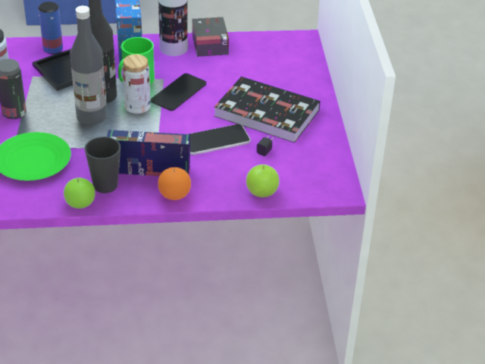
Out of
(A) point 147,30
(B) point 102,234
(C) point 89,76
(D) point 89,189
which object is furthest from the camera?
(A) point 147,30

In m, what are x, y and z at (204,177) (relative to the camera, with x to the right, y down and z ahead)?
(-0.088, -0.010, 2.324)

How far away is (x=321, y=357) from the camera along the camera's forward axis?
2.706 metres

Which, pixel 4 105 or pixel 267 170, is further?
pixel 4 105

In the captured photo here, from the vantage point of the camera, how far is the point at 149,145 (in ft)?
7.437

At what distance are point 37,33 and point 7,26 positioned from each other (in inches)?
5.26

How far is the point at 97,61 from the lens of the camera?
7.732ft

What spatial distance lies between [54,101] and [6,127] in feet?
0.490

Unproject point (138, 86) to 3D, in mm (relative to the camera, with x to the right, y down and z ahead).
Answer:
(-252, -230, 2440)

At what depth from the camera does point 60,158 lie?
7.698 ft

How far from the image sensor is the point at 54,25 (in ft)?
8.642

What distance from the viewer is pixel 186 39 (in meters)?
2.696

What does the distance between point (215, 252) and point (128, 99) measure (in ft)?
2.282

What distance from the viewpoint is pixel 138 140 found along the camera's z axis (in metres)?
2.262

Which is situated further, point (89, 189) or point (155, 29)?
point (155, 29)

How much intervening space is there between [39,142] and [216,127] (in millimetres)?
425

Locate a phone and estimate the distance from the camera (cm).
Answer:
(178, 92), 256.1 cm

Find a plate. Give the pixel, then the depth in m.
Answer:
(33, 155), 2.359 m

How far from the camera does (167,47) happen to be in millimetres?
2685
